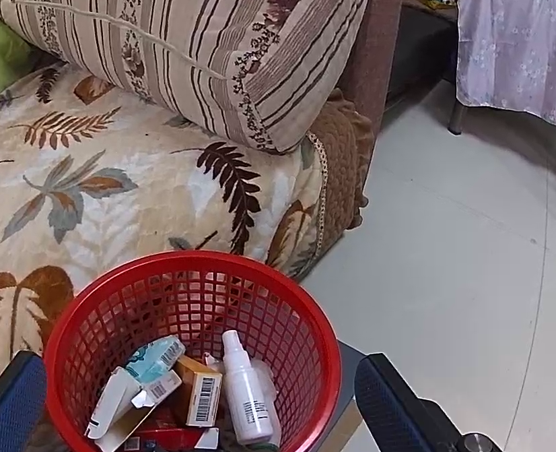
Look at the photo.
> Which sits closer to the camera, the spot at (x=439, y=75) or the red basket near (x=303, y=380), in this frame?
red basket near (x=303, y=380)
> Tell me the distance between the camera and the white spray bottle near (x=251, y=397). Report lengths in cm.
30.9
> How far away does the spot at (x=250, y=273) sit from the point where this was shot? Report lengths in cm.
34.4
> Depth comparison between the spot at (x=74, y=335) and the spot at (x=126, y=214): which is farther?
spot at (x=126, y=214)
